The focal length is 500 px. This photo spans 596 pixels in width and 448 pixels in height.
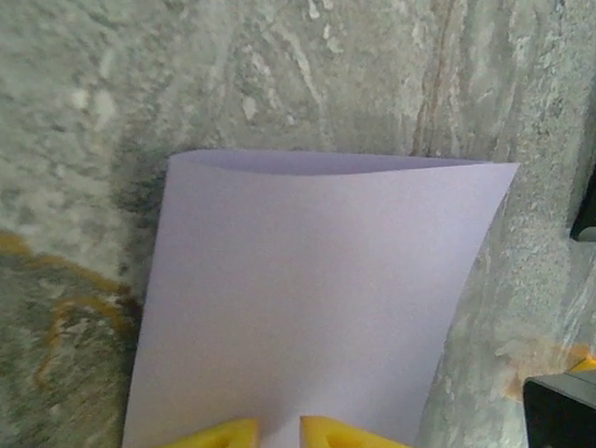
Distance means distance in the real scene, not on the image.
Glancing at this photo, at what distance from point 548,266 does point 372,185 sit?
0.13 meters

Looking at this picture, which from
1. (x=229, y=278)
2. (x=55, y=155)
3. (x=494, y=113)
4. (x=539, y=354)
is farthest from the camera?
(x=539, y=354)

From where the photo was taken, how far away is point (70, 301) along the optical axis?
0.188 ft

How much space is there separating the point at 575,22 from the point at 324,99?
0.10 metres

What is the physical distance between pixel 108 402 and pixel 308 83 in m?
0.05

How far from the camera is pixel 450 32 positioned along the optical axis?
0.10m

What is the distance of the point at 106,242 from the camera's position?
0.06 metres

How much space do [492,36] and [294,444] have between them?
0.315 feet

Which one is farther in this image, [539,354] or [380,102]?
[539,354]

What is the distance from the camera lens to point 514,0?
0.372 ft

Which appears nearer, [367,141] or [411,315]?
[367,141]

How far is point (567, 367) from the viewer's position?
0.913 ft

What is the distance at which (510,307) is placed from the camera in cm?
17.6

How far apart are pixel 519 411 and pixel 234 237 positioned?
0.703ft

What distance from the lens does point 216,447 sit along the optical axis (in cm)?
7.6

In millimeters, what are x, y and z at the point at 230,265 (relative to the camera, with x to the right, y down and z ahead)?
(-10, 6, 72)

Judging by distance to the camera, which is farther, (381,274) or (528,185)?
(528,185)

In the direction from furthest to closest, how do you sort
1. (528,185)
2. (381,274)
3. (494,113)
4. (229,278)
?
(528,185) > (494,113) > (381,274) > (229,278)

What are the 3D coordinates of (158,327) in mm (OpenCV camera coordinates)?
(-19, 14, 67)

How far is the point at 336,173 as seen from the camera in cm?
8.2

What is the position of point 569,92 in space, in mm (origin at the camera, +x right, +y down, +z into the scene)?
(80, -39, 154)

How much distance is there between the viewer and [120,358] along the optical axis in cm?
6.5

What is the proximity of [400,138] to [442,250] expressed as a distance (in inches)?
1.27
